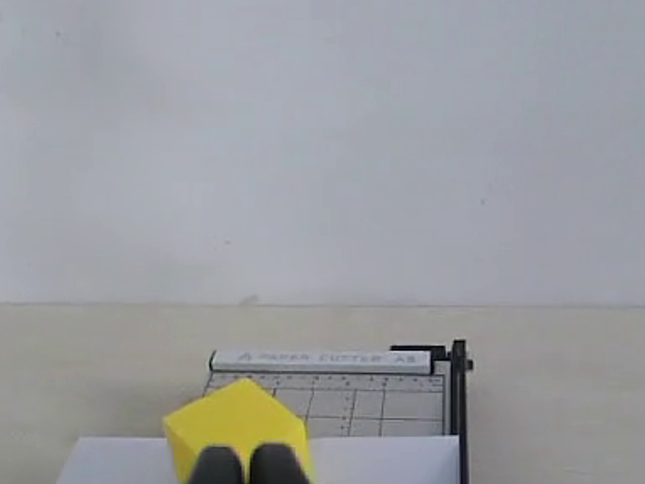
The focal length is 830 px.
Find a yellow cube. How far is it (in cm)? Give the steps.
Pixel: (238, 417)
Opposite edges: (166, 435), (304, 426)
Size in pixels = √((304 − 166)² + (435 − 426)²) = 138 px
Physical size ≈ 8.0 cm
Distance = focal length × physical size ÷ size in pixels = 830 × 8.0 ÷ 138 = 48.1 cm
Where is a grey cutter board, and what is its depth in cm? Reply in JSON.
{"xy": [353, 392], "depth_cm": 58.9}
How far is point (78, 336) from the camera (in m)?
0.781
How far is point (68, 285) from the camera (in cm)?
83.3
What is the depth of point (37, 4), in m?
0.692
